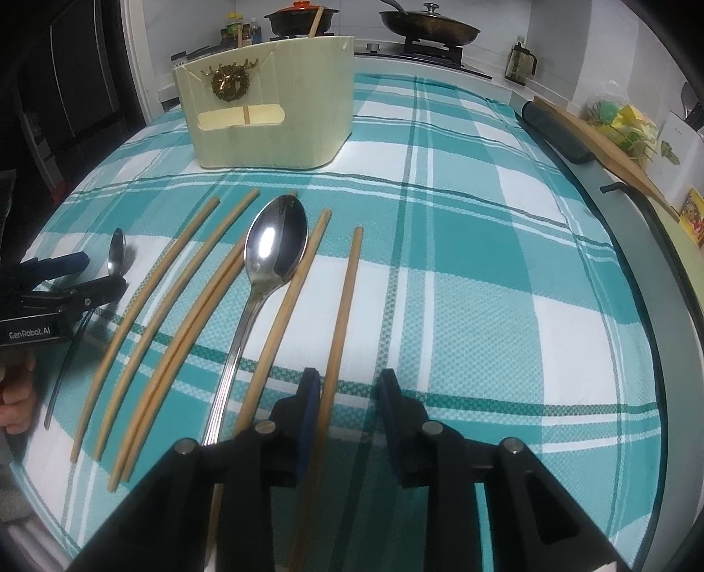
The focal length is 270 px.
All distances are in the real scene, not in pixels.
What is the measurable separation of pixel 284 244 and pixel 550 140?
1.511 ft

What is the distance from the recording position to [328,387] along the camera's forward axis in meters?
0.123

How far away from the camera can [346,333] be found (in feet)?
0.454

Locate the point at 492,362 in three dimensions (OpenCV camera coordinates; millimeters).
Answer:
(78, 31, 128)

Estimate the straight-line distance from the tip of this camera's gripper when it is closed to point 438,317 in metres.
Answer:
0.059

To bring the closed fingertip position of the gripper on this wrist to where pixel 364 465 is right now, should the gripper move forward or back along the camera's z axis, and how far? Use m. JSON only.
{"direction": "back", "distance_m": 0.025}

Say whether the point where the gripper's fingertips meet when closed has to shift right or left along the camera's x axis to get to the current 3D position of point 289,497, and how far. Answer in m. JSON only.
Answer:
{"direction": "left", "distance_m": 0.027}

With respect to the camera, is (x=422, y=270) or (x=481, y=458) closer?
(x=481, y=458)

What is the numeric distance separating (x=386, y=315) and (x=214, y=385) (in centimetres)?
9.8

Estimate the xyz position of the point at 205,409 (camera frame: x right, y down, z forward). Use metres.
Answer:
(-0.071, 0.052, 0.114)

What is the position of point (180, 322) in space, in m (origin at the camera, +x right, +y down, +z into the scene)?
(-0.100, 0.011, 0.140)

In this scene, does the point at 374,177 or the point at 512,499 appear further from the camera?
the point at 374,177

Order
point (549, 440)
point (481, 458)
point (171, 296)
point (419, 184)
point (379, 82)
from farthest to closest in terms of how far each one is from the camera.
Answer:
point (379, 82) > point (419, 184) > point (171, 296) > point (549, 440) > point (481, 458)

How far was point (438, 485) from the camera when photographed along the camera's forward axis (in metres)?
0.054

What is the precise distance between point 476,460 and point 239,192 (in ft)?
0.787

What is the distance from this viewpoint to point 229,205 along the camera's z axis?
196mm

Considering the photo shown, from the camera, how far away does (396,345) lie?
13.5 cm

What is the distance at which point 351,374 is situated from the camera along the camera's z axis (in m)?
0.127

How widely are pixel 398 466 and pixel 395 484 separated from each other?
0.041m

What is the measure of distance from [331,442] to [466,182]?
0.781 feet

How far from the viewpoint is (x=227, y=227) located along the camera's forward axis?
17.9 cm

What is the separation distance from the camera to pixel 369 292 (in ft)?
0.499

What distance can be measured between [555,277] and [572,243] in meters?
0.066

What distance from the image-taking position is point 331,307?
14.7 cm

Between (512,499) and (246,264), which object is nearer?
(512,499)

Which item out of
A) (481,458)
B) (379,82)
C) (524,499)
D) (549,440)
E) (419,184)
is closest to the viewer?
(524,499)

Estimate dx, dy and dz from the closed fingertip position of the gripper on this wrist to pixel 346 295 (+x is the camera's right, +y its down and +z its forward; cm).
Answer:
(-0.2, -4.1, 2.2)
